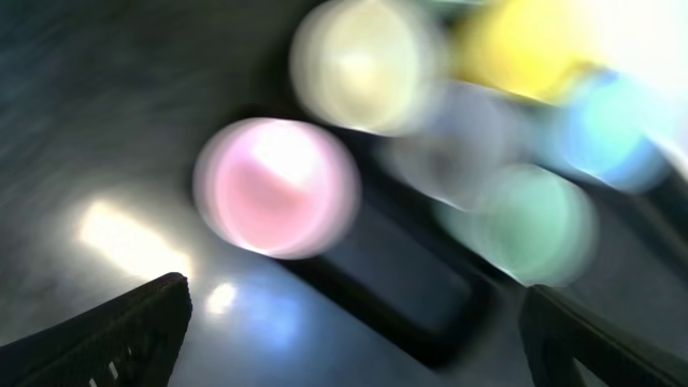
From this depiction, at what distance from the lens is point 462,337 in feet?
1.087

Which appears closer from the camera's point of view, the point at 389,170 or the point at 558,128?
the point at 558,128

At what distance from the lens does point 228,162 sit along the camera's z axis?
0.672ft

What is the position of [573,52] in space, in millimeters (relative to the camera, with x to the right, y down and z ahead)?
(162, -97, 236)

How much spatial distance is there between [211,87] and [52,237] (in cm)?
15.7

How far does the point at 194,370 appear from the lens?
0.276 metres

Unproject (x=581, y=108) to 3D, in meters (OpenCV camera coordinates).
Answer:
(0.177, -0.062, 0.249)

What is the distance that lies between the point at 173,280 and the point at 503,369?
0.363 meters

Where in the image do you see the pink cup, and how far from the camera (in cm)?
(277,188), 21.5 cm

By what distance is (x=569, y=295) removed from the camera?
0.358m

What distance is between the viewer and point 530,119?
247 millimetres

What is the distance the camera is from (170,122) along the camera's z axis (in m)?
0.261

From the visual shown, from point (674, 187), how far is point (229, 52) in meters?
0.433

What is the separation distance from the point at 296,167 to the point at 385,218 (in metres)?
0.121

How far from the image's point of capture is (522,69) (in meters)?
0.232

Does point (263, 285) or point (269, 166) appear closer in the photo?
point (269, 166)

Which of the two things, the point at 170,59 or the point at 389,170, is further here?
the point at 389,170

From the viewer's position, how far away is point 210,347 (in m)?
0.278
